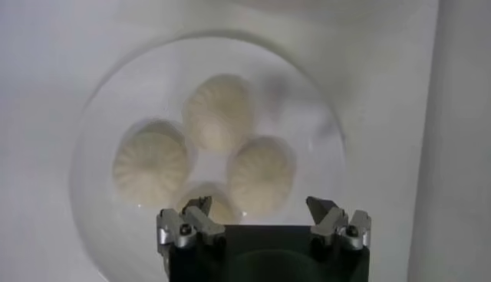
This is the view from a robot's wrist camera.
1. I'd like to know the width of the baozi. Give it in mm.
84 millimeters
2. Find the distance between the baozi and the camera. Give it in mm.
296 millimeters
